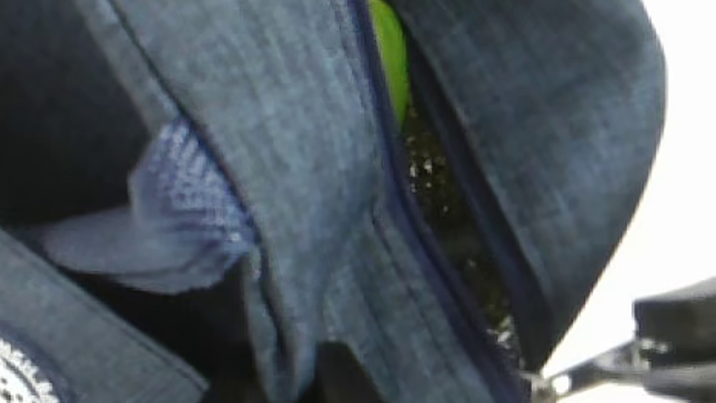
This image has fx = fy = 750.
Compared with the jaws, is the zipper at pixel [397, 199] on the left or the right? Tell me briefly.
Easy: right.
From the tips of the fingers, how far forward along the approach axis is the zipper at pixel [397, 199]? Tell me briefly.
7 mm more.
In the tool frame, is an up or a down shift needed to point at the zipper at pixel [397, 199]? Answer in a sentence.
Shift up.
